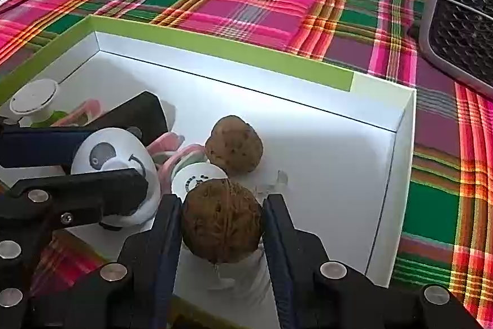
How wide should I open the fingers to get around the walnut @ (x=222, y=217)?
2.6 centimeters

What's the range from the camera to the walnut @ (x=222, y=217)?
10.7 centimeters

